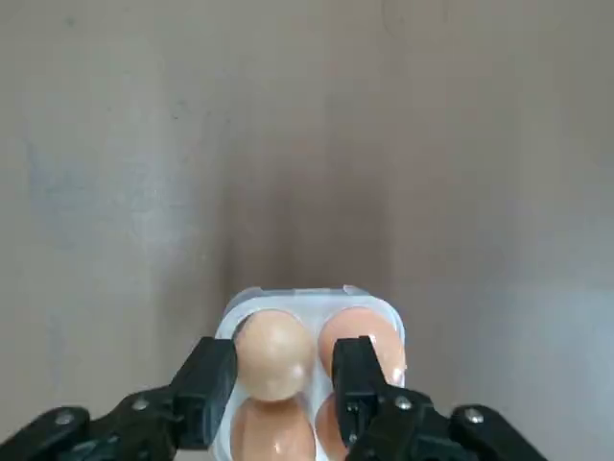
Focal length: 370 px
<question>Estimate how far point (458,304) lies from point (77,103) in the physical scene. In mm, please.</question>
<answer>254 mm.</answer>
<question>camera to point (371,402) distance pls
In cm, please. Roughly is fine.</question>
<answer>10 cm.</answer>
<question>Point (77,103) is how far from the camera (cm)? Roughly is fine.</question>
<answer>19 cm.</answer>
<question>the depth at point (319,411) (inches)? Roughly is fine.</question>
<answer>8 in.</answer>
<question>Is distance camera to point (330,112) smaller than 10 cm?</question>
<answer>No.</answer>
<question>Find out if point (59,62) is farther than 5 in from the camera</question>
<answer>Yes.</answer>
